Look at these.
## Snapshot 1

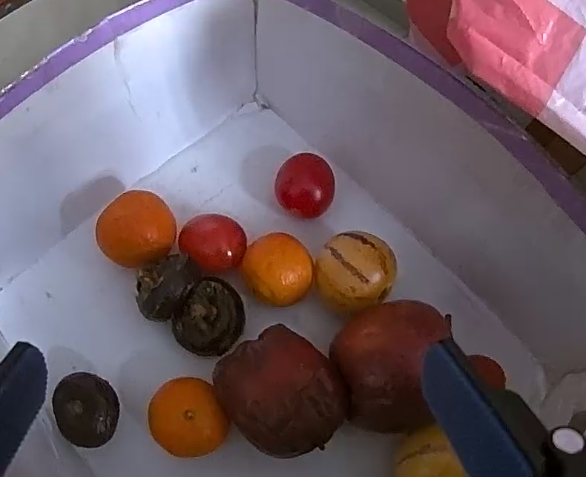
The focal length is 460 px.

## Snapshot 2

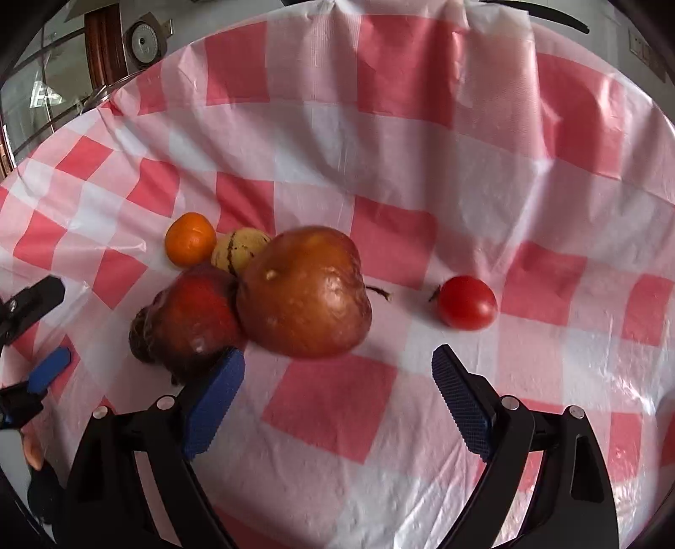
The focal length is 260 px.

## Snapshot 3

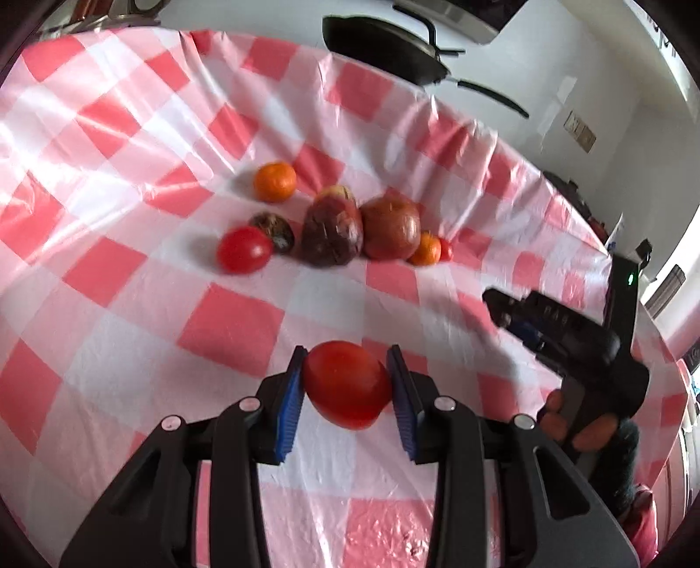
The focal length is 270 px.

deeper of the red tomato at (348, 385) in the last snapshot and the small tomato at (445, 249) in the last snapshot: The small tomato
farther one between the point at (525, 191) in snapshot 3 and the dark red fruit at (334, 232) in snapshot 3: The point at (525, 191) in snapshot 3
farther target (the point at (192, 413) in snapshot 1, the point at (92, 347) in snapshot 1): The point at (92, 347) in snapshot 1
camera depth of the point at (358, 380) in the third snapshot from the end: 20 cm
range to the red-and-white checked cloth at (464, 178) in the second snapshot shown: 11 cm
